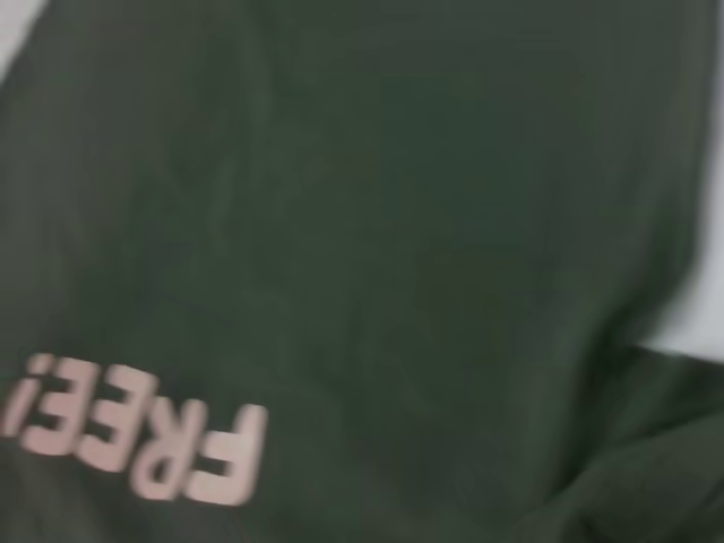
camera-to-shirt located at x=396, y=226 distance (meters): 0.341
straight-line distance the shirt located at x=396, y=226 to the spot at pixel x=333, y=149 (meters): 0.070
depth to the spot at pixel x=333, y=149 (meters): 0.381
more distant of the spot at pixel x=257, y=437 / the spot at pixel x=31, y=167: spot at pixel x=31, y=167
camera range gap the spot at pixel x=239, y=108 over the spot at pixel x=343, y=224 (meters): 0.073
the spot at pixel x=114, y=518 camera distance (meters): 0.344
